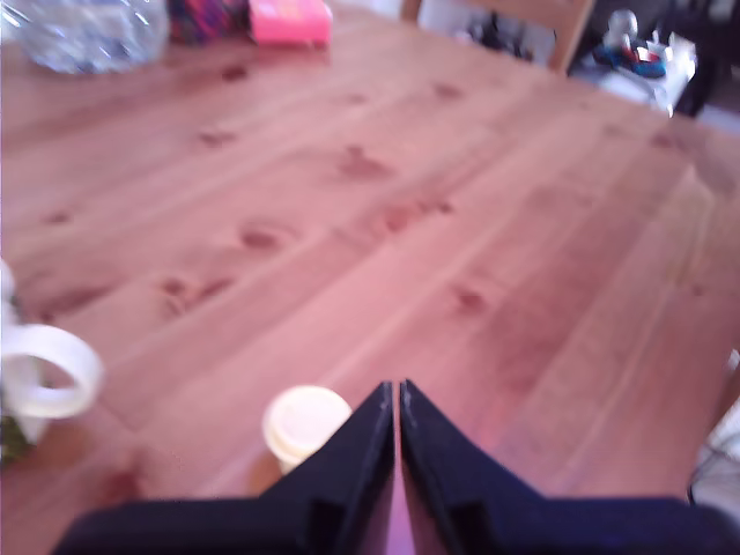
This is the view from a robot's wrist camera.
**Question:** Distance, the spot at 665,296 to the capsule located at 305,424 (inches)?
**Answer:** 10.9 inches

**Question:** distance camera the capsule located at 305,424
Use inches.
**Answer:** 8.6 inches

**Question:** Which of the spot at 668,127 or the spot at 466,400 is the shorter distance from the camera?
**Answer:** The spot at 466,400

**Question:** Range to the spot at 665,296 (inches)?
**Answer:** 14.3 inches

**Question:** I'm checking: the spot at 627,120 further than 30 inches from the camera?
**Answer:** No

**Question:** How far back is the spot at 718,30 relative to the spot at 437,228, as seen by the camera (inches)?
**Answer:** 54.8 inches

